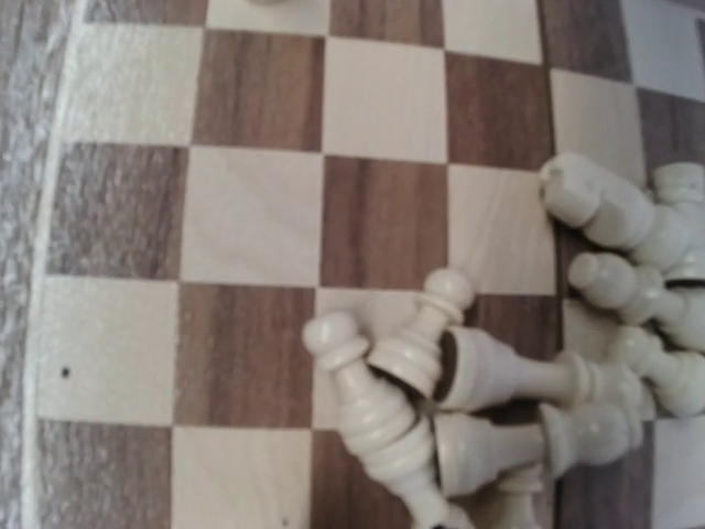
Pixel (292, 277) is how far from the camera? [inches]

Around 4.8 in.

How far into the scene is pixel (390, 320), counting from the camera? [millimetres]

The camera is 124 mm from pixel (390, 320).

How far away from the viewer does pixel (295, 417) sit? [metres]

The camera is 0.117 m from pixel (295, 417).

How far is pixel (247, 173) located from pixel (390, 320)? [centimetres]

Around 4.5 cm, point to point.

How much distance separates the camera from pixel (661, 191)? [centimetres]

Its depth is about 13.3 cm.

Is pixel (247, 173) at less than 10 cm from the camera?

no

